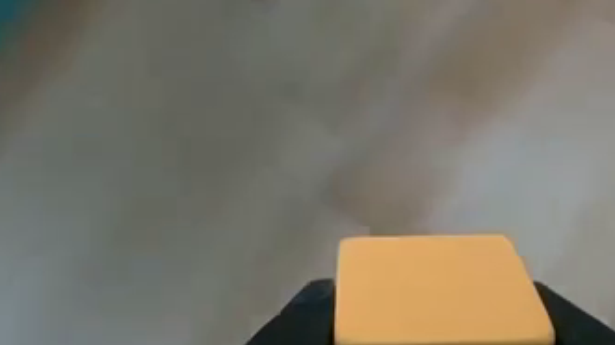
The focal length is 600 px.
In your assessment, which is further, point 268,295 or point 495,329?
point 268,295

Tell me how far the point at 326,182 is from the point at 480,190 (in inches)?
2.11

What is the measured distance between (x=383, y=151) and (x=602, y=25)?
92 millimetres

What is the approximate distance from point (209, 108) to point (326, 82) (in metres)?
0.04

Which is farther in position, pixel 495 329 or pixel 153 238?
pixel 153 238

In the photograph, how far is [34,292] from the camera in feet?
0.67

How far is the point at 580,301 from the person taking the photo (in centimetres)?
20.1

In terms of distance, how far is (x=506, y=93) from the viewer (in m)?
0.21

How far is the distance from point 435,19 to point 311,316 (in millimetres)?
151

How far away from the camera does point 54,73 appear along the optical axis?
21.1 centimetres

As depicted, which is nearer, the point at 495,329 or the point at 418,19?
the point at 495,329

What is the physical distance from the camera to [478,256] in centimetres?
9.2

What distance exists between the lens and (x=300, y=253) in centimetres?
20.4

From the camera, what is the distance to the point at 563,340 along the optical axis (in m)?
0.08

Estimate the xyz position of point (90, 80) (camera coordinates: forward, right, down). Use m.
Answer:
(0.210, -0.071, -0.030)

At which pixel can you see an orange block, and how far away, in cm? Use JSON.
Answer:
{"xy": [439, 332], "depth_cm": 7.5}

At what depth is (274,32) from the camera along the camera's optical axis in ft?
0.69

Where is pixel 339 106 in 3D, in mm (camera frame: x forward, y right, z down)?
(208, 12, -22)
